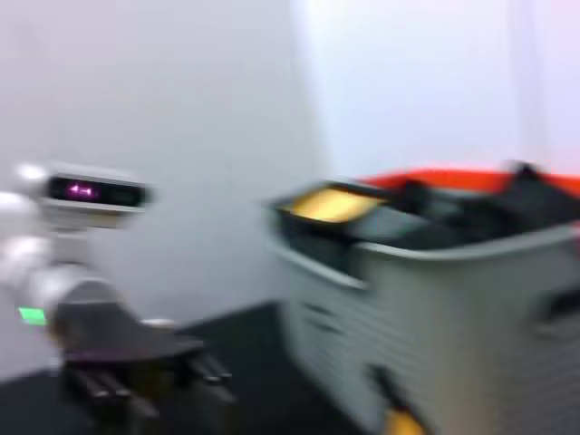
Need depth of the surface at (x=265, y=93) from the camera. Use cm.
88 centimeters, roughly.
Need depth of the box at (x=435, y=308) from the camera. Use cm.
37 centimeters, roughly.
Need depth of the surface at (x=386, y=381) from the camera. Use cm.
42 centimeters, roughly.
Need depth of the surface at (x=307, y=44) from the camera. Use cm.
85 centimeters, roughly.
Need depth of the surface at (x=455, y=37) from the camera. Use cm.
64 centimeters, roughly.
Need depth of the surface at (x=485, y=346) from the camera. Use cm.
36 centimeters, roughly.
